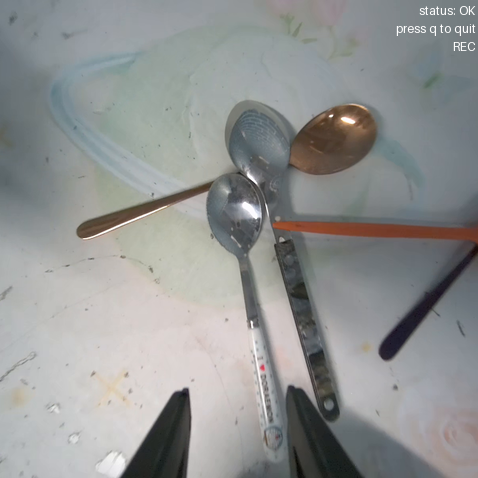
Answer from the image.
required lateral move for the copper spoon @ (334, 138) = right
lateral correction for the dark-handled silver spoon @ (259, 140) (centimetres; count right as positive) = +2.1
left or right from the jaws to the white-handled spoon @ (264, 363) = right
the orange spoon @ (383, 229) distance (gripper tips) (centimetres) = 15.1
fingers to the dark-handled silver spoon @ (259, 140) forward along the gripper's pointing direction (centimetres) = 13.9
